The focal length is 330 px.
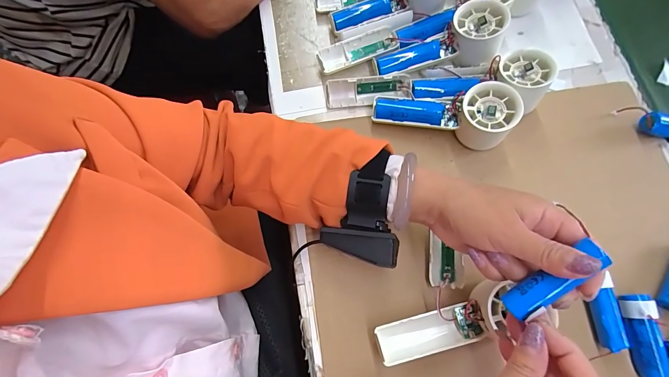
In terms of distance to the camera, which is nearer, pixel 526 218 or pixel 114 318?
pixel 114 318

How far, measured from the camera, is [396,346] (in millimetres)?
297

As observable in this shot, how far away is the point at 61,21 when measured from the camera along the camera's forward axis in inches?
19.74

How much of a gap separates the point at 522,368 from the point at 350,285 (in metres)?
0.165

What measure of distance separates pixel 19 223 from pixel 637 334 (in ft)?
1.535

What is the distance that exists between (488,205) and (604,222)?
0.218 m

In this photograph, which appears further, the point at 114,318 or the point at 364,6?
the point at 364,6

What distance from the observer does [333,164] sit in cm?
28.3

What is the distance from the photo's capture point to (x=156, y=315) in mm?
218

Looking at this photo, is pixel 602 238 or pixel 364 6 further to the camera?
pixel 364 6

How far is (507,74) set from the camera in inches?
14.12

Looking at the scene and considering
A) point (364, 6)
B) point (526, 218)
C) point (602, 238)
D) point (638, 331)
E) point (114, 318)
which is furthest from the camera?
point (364, 6)

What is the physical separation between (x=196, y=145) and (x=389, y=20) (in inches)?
10.87

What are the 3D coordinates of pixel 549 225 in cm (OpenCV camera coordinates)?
(15.7, 2.7, 24.1)

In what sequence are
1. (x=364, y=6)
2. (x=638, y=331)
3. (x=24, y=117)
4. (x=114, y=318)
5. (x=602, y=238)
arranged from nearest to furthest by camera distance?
1. (x=24, y=117)
2. (x=114, y=318)
3. (x=638, y=331)
4. (x=602, y=238)
5. (x=364, y=6)

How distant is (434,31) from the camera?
39.7 centimetres

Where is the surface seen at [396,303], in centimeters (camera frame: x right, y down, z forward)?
(6.3, 11.6, 33.2)

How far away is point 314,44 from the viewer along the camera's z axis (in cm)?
42.7

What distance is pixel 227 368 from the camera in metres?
0.262

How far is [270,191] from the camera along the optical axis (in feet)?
1.019

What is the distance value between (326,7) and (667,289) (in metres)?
0.483

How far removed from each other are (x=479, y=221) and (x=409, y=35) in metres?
0.264

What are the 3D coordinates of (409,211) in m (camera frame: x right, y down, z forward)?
(0.064, 0.020, 0.282)
